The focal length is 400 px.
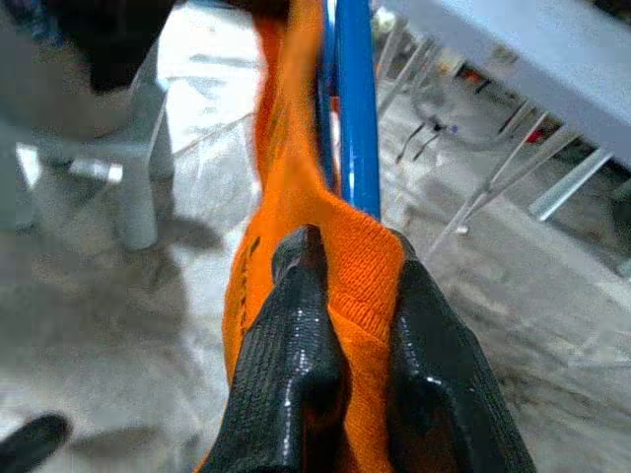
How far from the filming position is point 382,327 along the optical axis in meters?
0.06

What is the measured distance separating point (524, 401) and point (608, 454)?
259mm

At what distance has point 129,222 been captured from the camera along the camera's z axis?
2.975ft

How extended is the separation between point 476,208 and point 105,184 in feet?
3.21

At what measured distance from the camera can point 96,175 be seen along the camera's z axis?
104.6 centimetres

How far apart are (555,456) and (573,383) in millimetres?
267

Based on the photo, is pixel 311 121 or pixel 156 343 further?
pixel 156 343

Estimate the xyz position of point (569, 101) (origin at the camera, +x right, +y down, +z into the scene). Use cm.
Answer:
(32.3, -16.6, 50.3)

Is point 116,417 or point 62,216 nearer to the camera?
point 116,417

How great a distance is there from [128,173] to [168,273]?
0.25m

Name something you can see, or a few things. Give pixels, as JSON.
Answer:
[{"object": "blue hanger", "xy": [353, 109]}]

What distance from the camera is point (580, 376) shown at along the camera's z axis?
1.20 meters

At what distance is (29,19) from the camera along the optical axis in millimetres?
540

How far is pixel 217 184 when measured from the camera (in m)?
1.17

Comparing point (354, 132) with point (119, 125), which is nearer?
point (354, 132)

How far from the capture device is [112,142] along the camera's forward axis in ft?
2.61

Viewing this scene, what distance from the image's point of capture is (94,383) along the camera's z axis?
0.78 meters

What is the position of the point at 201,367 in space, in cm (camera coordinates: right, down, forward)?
(-24.3, 29.0, 85.3)
